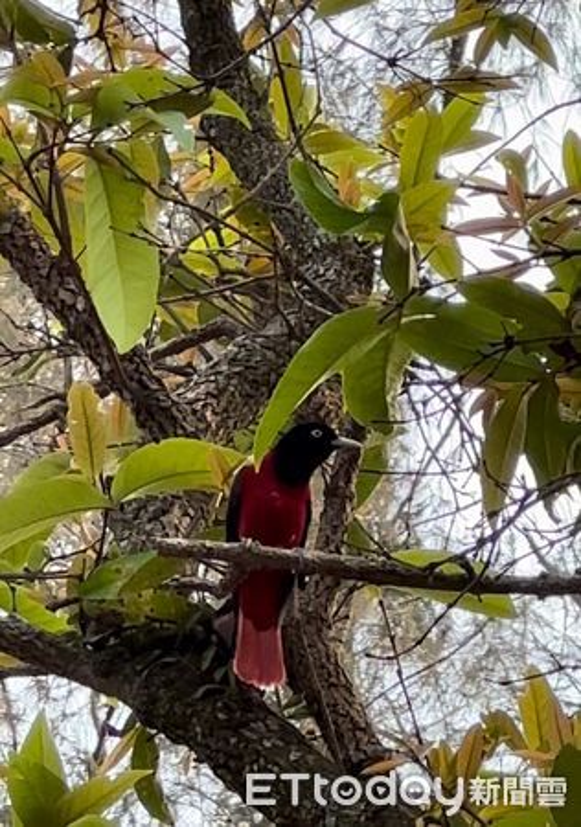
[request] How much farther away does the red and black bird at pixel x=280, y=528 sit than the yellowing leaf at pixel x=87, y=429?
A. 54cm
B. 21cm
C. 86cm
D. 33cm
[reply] A
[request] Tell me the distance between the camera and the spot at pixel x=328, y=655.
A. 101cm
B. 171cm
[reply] B
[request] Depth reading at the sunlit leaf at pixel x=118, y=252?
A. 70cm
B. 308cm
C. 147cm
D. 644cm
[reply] C
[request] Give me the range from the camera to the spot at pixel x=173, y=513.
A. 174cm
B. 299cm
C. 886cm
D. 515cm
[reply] A
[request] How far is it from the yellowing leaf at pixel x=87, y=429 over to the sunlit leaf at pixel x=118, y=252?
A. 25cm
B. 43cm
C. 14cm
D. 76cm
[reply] C
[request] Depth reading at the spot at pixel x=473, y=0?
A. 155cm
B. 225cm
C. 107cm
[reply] A
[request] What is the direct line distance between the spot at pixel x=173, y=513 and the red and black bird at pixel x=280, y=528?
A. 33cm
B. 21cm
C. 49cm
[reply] A
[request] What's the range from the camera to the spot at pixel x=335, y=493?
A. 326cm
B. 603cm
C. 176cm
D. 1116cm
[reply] C
